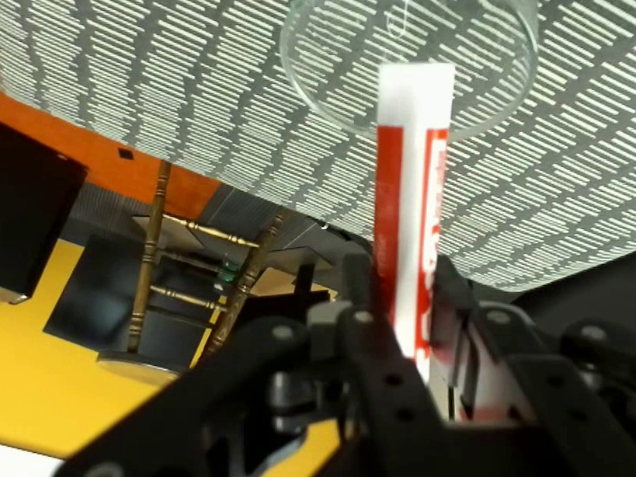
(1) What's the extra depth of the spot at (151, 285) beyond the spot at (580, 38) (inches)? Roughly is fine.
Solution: 50 in
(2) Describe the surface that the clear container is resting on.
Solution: It is resting on a dark grey surface covered with rows of short, pale stripes.
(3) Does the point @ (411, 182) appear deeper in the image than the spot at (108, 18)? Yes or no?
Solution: no
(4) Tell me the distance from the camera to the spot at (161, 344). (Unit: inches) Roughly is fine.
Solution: 72 in
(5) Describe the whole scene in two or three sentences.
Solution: A black gripper holds a slim red and white packet or stick-shaped item near a round, clear glass or plastic container. The container sits on a grey surface with a pattern of short pale stripes. In the background, tilted in the view, are a wooden stool or chair with turned legs and areas of yellow and orange.
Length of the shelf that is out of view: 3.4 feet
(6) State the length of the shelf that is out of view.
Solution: The shelf that is out of view is 3.4 feet long.
